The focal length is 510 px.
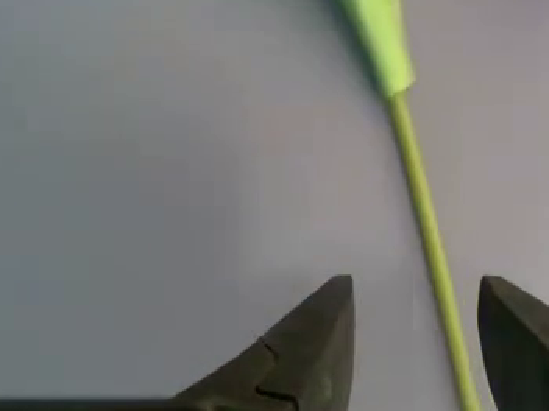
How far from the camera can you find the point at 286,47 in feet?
0.44

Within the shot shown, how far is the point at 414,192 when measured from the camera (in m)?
0.14

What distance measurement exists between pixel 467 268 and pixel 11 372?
0.12 meters

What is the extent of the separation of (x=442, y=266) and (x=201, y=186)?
0.226 feet

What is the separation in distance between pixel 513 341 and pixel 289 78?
3.47 inches

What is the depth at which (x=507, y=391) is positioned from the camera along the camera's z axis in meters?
0.08

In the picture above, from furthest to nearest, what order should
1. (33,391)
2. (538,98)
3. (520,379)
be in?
(538,98), (33,391), (520,379)

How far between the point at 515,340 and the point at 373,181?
68 millimetres

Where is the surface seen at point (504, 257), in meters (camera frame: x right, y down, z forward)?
(0.069, 0.016, 0.141)

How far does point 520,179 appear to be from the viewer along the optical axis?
14.3 cm

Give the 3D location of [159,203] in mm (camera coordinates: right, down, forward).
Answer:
(-27, 0, 129)

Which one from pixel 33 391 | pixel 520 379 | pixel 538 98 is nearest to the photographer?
pixel 520 379

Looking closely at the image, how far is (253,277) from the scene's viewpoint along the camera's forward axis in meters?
0.13

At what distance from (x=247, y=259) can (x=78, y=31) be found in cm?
6.7

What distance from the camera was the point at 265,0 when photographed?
0.14 meters

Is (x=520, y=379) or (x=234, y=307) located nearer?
(x=520, y=379)

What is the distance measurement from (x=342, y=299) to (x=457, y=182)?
0.225ft

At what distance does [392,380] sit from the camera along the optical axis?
134mm

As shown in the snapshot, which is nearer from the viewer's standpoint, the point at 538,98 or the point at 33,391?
the point at 33,391

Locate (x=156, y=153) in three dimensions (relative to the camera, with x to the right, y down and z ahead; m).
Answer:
(-0.028, -0.013, 0.130)

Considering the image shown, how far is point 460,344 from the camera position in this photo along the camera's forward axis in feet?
0.45

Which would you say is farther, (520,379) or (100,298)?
(100,298)

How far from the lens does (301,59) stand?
136mm
